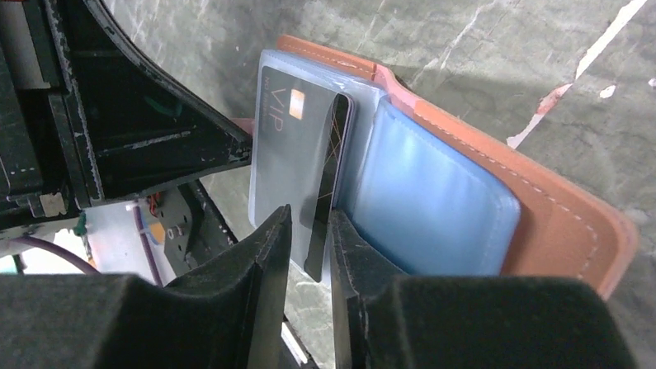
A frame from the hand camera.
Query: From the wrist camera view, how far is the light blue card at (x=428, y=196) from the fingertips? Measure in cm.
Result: 5.6 cm
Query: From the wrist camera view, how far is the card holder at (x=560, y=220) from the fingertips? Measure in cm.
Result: 8.9 cm
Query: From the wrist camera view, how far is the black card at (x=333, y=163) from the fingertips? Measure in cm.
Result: 2.7 cm
